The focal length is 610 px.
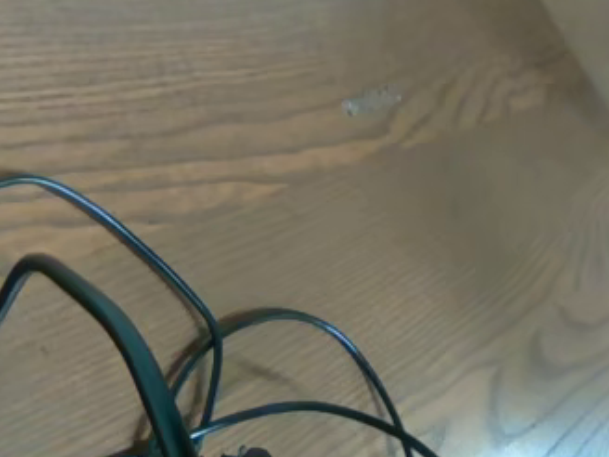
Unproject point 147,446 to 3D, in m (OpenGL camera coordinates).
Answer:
(-0.069, -0.096, -0.252)

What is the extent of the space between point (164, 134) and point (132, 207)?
5.7 centimetres

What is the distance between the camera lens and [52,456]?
231 millimetres

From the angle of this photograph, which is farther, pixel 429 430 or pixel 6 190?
pixel 429 430

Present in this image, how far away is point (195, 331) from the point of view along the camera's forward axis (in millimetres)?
303

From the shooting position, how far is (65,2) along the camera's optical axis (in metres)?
0.339

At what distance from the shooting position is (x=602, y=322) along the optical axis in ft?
1.984

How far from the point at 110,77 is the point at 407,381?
26.0cm

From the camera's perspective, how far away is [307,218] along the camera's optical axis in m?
0.396

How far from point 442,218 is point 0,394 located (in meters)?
0.367

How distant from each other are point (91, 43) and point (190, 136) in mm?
77

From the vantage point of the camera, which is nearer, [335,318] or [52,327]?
[52,327]

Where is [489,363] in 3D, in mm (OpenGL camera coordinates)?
(132, -99, -458)

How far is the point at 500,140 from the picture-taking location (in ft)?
2.062

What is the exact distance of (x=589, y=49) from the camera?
88.7 centimetres

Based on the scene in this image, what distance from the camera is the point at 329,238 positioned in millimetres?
402

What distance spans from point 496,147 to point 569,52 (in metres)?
0.346

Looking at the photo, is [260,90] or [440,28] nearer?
[260,90]

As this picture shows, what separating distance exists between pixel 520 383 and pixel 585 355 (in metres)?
0.116

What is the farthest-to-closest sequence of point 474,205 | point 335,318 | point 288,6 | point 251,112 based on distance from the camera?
point 474,205 > point 288,6 > point 251,112 > point 335,318

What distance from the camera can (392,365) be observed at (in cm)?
39.0

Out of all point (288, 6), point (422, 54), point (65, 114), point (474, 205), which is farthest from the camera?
point (422, 54)

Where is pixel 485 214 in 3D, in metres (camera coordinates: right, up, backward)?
(0.152, 0.011, -0.549)
